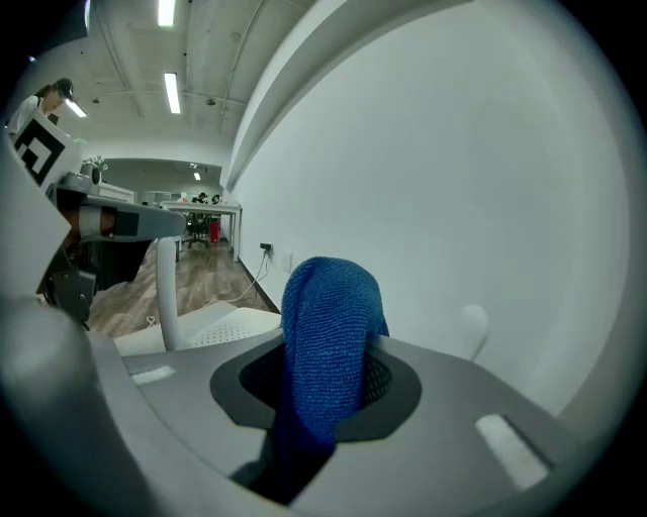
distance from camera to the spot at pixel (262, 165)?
113.4 centimeters
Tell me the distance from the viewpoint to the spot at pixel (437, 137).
22.0 centimeters
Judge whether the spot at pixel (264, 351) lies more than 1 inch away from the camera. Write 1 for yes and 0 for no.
1
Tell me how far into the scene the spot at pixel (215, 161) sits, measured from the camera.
330.4 centimeters
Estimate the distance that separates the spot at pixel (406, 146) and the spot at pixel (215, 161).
495.7 centimeters
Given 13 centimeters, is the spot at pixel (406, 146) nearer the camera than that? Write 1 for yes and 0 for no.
0
